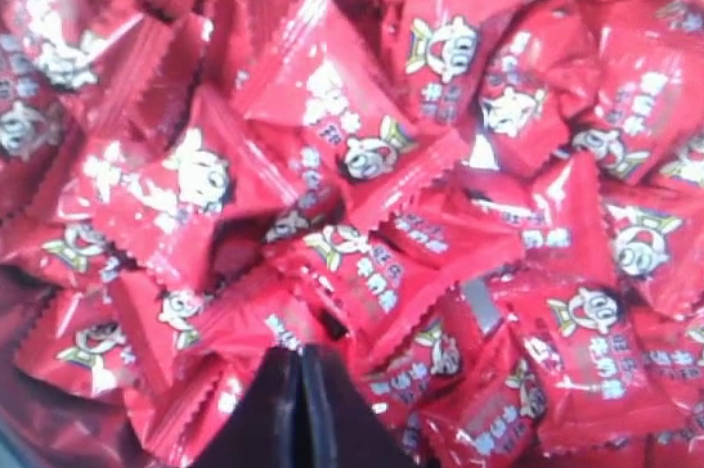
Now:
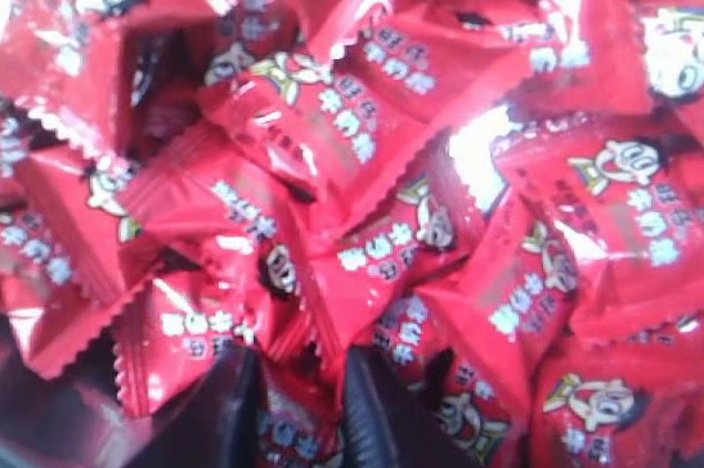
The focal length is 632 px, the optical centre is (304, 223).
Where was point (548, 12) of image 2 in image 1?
[539, 202]
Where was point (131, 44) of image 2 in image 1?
[219, 224]
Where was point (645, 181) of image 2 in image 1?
[604, 330]
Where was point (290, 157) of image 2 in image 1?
[330, 302]
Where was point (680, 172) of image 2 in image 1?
[633, 321]
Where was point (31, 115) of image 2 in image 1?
[130, 256]
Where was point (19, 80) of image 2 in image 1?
[124, 232]
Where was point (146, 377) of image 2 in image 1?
hidden
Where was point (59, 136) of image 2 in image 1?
[151, 274]
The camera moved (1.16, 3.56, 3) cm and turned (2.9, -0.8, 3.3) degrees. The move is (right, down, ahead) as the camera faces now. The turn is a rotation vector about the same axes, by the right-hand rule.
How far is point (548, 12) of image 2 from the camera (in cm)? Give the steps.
Same point in image 1: (539, 202)
Lens distortion: small
Corrected for the turn = (539, 202) rotated by (-2.9, 0.8, -3.3) degrees = (548, 220)
Parallax in y = 220 - 12 = 208 px
Pixels from centre = 220 - 223 = -3 px
Depth = (focal length * move down - pixels from centre * move ahead) / parallax = (632 * 3.56 - (-3) * 3) / 208 = (2249.92 - (-9)) / 208 = 2258.92 / 208 = 10.9 cm
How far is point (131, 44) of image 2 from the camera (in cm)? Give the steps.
Same point in image 1: (219, 224)
Lens distortion: small
Corrected for the turn = (219, 224) rotated by (-2.9, 0.8, -3.3) degrees = (229, 261)
Parallax in y = 261 - 44 = 217 px
Pixels from centre = 261 - 223 = 38 px
Depth = (focal length * move down - pixels from centre * move ahead) / parallax = (632 * 3.56 - 38 * 3) / 217 = (2249.92 - 114) / 217 = 2135.92 / 217 = 9.8 cm
